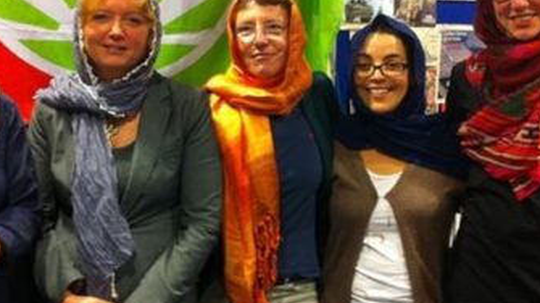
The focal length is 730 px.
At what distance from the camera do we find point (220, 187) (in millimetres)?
1534

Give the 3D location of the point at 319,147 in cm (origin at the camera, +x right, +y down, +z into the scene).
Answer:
(11, -1, 167)

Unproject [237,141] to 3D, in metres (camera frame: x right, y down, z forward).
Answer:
(-0.07, -0.02, 1.60)

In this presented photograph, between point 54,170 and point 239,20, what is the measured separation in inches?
20.8

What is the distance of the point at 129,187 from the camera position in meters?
1.47

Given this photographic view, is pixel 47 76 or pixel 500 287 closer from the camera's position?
pixel 500 287

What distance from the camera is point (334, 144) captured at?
1.72 m

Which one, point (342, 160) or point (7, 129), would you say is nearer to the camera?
point (7, 129)

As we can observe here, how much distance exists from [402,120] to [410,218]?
22cm

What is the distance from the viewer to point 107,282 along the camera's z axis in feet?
4.82

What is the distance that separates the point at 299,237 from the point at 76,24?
2.19ft

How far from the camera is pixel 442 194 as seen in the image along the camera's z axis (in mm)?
1607

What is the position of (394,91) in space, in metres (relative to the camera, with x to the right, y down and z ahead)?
(0.27, -0.13, 1.65)

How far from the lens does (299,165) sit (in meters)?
1.63

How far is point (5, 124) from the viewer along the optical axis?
4.65 feet

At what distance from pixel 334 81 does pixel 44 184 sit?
0.92 meters

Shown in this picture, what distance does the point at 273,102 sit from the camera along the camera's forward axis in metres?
1.62

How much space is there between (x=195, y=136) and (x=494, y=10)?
0.66 metres

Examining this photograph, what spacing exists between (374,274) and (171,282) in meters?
0.45

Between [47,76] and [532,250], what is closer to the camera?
[532,250]

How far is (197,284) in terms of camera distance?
1.66 meters
